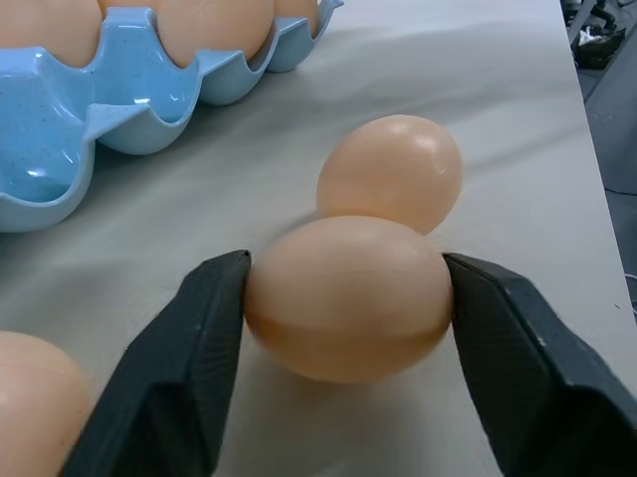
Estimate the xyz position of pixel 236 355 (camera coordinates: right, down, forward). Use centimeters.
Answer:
(-1.7, 2.5, 8.6)

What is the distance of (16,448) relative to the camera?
0.225 ft

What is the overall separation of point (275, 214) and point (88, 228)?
0.206 ft

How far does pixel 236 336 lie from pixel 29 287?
0.070 meters

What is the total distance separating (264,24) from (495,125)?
115 mm

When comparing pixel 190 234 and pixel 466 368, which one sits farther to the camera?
pixel 190 234

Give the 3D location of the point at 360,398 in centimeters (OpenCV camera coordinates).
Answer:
(1.1, 3.9, 9.6)

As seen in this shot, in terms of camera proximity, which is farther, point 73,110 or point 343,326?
point 73,110

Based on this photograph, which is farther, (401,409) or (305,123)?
(305,123)

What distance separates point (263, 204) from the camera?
141 mm

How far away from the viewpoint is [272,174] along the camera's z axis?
0.153 metres

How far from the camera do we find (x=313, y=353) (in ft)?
0.281

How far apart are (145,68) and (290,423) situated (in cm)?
14.1

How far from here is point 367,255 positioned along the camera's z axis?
8.4cm

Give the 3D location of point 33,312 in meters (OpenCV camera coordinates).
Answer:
(-0.077, 0.020, 0.107)

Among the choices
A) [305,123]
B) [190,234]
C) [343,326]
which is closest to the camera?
[343,326]

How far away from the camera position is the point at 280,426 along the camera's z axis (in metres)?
0.092

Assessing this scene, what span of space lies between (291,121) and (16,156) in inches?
4.10

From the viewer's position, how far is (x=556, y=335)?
64 millimetres

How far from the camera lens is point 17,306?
0.108m

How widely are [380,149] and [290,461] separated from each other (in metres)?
0.083

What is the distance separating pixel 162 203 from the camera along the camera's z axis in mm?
141

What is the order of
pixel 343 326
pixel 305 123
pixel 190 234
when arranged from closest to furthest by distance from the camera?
pixel 343 326 → pixel 190 234 → pixel 305 123
